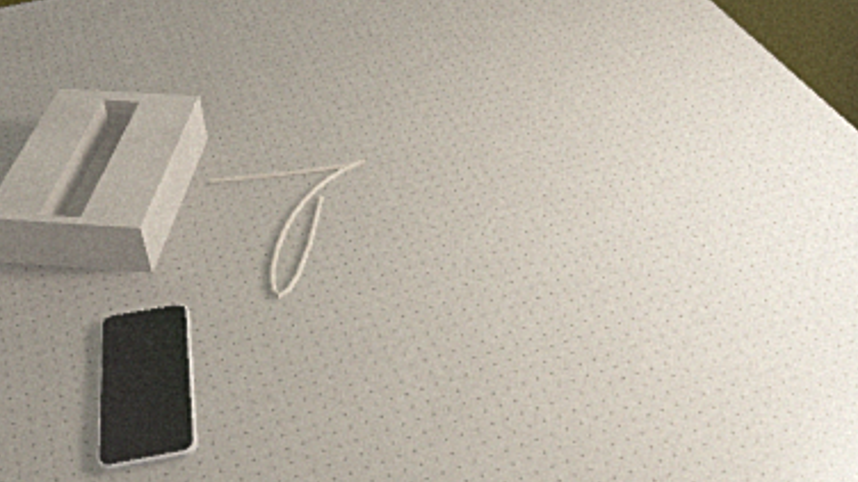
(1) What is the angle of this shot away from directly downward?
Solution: 45°
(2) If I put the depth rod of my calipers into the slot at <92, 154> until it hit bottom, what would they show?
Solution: 3.4 cm
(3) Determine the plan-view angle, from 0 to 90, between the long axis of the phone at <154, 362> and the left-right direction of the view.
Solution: 78°
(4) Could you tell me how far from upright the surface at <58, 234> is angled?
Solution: 2°
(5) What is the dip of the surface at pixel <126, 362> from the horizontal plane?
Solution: 0°
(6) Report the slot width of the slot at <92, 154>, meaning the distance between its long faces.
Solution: 3.7 cm
